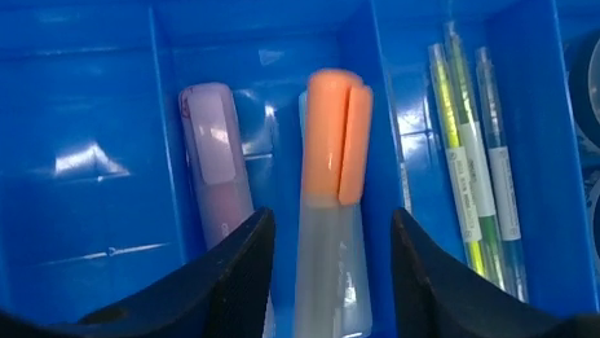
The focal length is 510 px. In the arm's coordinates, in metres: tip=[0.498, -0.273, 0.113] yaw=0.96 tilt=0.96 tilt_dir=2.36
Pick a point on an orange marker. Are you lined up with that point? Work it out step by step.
Orange marker: pixel (332, 224)
Where the gripper would land if it went straight down: (302, 237)
Offset right in the picture ≈ 0.012 m
Offset up in the picture ≈ 0.004 m
Picture right, in the arm's axes = (cos(yaw), sin(yaw)) = (cos(0.96), sin(0.96)) = (0.574, 0.819)
Picture up, in the arm's axes = (-sin(yaw), cos(yaw)) = (-0.819, 0.574)
Move = offset right * picture right + offset up * picture up = 0.012 * (0.574, 0.819) + 0.004 * (-0.819, 0.574) = (0.004, 0.012) m
New position = tip + move = (0.498, -0.273) + (0.004, 0.012) = (0.502, -0.261) m
Length of the move = sqrt(0.004^2 + 0.012^2) = 0.013 m
Lined up (within 0.02 m)? 0.013 < 0.02, so yes
